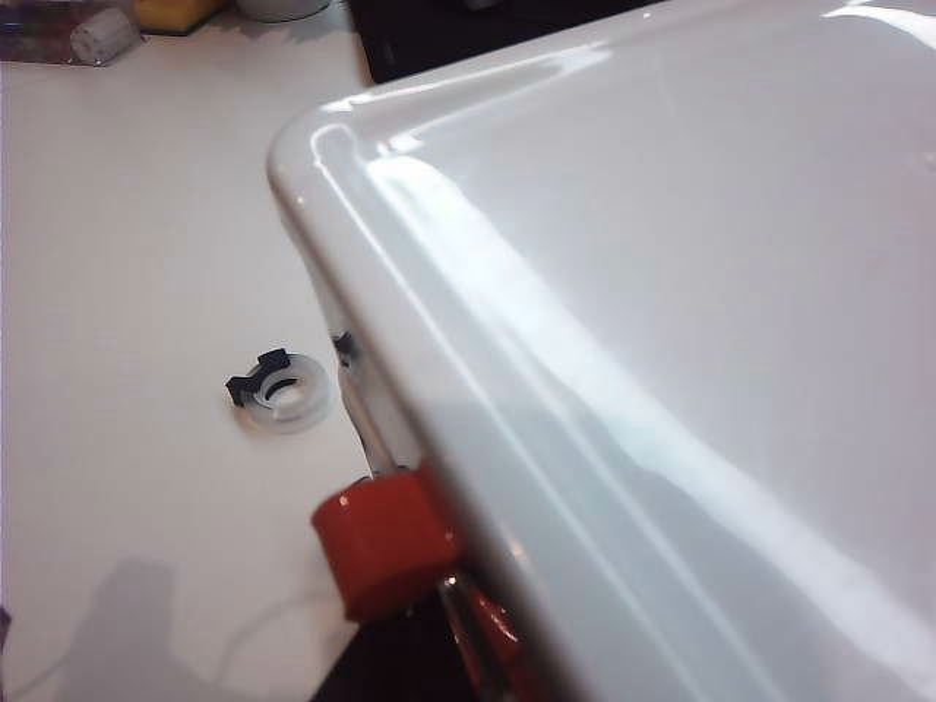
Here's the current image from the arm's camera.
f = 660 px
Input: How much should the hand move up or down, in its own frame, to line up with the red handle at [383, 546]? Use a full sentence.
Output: The TCP, moving up or down in the tool frame to center on the red handle at [383, 546], needs to go 1.6 inches up.
